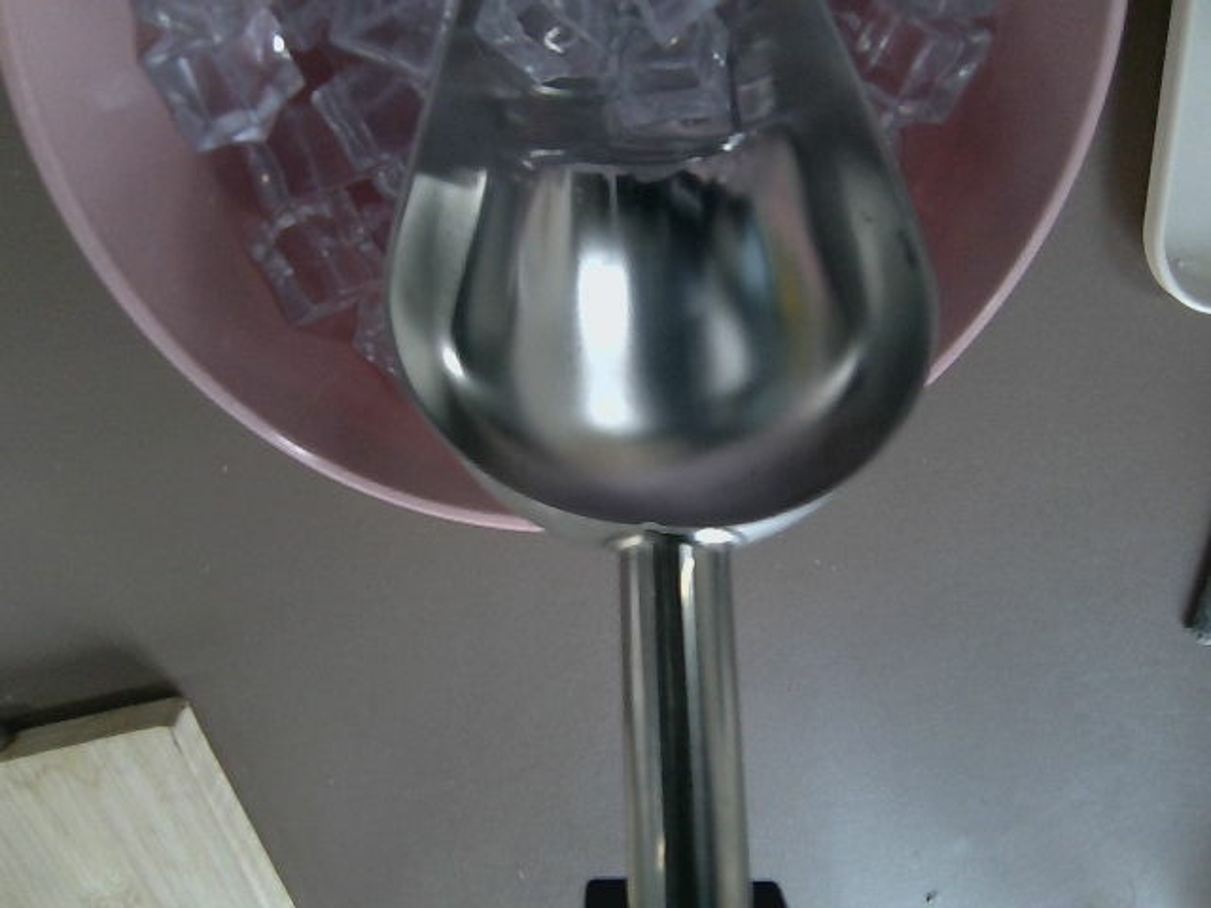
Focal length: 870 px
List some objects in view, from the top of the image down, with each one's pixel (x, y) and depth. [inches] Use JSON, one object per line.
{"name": "clear ice cube", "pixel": [231, 89], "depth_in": 7.5}
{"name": "clear ice cube", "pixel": [680, 89], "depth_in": 6.1}
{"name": "pink bowl", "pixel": [152, 218], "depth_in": 7.3}
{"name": "clear ice cube", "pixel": [316, 258], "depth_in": 8.5}
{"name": "clear ice cube", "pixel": [373, 341], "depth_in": 8.8}
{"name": "wooden board", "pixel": [131, 806], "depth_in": 12.2}

